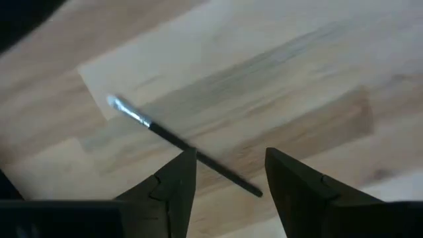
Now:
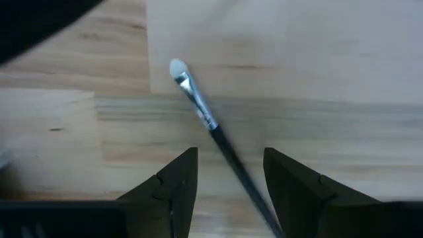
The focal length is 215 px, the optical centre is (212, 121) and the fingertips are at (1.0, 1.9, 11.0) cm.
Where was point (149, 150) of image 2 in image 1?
[127, 156]
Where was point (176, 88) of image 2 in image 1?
[119, 113]
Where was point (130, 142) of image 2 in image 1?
[112, 157]
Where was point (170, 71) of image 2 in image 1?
[109, 104]
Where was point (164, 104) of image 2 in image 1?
[118, 125]
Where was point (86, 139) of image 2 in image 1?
[86, 166]
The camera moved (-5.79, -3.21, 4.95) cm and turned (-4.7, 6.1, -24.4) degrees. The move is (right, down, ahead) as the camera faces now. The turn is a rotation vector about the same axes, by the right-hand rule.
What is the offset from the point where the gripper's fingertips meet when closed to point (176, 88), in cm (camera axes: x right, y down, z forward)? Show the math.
Match in image 1: (119, 113)
Lens distortion: small
Corrected for the turn = (119, 113) rotated by (4.7, -6.1, 24.4) degrees = (106, 49)
Disparity in x = 106 − 176 = -70 px
Pixels from centre = 106 − 212 = -106 px
Depth = (focal length × move right − pixels from centre × move ahead) / disparity = (215 × (-5.79) − (-106) × 4.95) / (-70) = (-1244.85 − (-524.7)) / (-70) = -720.15 / (-70) = 10.3 cm
Right of the camera = (x − centre x) × depth / focal length = (176 − 212) × 10.3 / 215 = -1.7 cm
Down from the camera = (y − centre y) × depth / focal length = (88 − 121) × 10.3 / 215 = -1.6 cm
From the fingertips = (right, down, depth) − fingertips = (-1.7, -1.6, 10.3) − (1.0, 1.9, 11.0) = (-2.7, -3.5, -0.7) cm
Would closing now pinch that exact spot? no
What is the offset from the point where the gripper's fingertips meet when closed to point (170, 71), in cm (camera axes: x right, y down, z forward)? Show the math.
Match in image 1: (109, 104)
Lens distortion: small
Corrected for the turn = (109, 104) rotated by (4.7, -6.1, 24.4) degrees = (99, 36)
Disparity in x = 99 − 170 = -71 px
Pixels from centre = 99 − 212 = -113 px
Depth = (focal length × move right − pixels from centre × move ahead) / disparity = (215 × (-5.79) − (-113) × 4.95) / (-71) = (-1244.85 − (-559.35)) / (-71) = -685.5 / (-71) = 9.7 cm
Right of the camera = (x − centre x) × depth / focal length = (170 − 212) × 9.7 / 215 = -1.9 cm
Down from the camera = (y − centre y) × depth / focal length = (71 − 121) × 9.7 / 215 = -2.3 cm
From the fingertips = (right, down, depth) − fingertips = (-1.9, -2.3, 9.7) − (1.0, 1.9, 11.0) = (-2.9, -4.2, -1.3) cm
Would closing now pinch that exact spot? no
